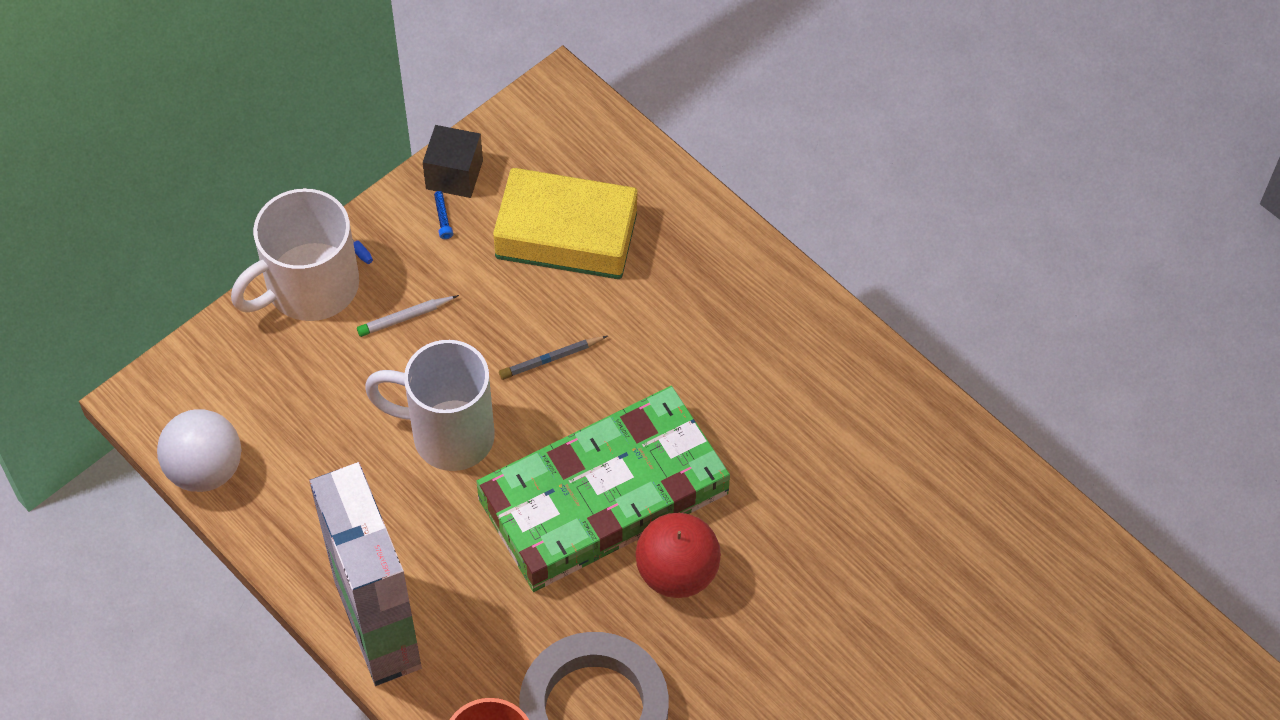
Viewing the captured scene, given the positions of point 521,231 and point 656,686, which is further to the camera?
point 521,231

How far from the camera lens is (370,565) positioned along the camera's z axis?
5.429 feet

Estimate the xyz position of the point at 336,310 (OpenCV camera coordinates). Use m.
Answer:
(-0.258, -0.042, 1.967)

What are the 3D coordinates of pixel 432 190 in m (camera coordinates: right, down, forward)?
(-0.182, -0.149, 2.036)

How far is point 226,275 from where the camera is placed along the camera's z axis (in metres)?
2.519

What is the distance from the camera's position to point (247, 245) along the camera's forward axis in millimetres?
2509

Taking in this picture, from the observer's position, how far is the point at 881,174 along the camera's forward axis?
9.137ft

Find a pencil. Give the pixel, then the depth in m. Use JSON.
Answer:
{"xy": [548, 357], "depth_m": 1.942}

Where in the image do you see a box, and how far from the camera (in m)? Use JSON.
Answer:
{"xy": [367, 573], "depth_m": 1.652}

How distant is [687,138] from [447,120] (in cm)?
29.3

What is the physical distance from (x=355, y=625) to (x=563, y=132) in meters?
0.528

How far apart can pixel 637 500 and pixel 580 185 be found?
306 mm

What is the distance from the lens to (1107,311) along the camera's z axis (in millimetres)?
2690

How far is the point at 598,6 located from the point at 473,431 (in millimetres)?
1174

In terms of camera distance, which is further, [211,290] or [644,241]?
[211,290]

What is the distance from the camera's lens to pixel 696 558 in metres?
1.796

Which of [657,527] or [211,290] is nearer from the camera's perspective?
[657,527]

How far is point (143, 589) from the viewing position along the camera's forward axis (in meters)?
2.502

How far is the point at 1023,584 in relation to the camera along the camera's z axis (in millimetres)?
1850
